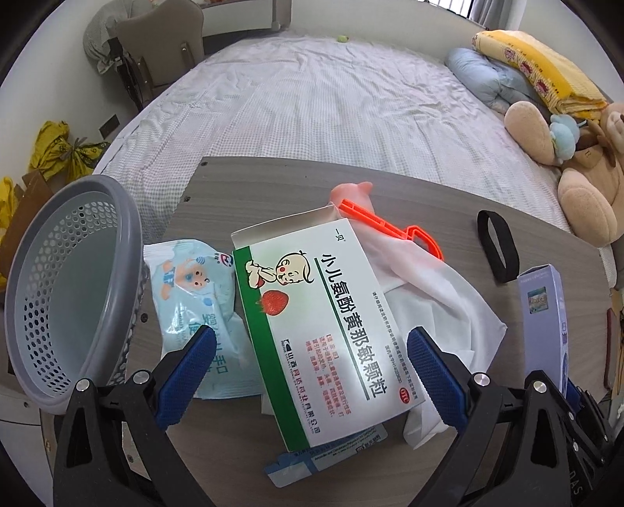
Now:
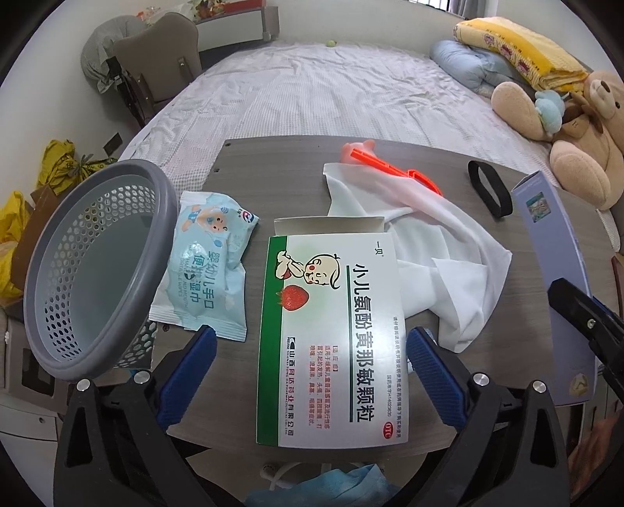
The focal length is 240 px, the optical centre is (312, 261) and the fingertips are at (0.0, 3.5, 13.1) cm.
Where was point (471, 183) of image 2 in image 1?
[478, 236]
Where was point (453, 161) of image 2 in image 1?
[461, 205]
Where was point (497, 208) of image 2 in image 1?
[502, 268]
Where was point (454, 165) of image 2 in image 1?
[462, 211]
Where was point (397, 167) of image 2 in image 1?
[395, 225]
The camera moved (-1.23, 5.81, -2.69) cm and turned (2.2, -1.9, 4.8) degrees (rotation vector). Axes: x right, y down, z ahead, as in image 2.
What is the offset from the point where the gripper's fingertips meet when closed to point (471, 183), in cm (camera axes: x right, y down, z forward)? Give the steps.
Match in image 1: (478, 236)
Lens distortion: too large to triangulate
Estimated depth ≈ 22.4 cm
Right of the camera ≈ 18.6 cm
Down from the camera ≈ -9.0 cm
From the fingertips = (right, down, depth) - fingertips = (18.6, -9.0, 22.4) - (0.0, 3.5, 13.1) = (18.6, -12.5, 9.3) cm
Is that point where the fingertips would close? no
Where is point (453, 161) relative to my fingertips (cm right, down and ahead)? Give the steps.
Match in image 1: (461, 205)
Lens distortion: too large to triangulate
Estimated depth ≈ 24.2 cm
Right of the camera ≈ 17.6 cm
Down from the camera ≈ -12.4 cm
From the fingertips = (right, down, depth) - fingertips = (17.6, -12.4, 24.2) - (0.0, 3.5, 13.1) = (17.6, -15.9, 11.1) cm
Is that point where the fingertips would close? no
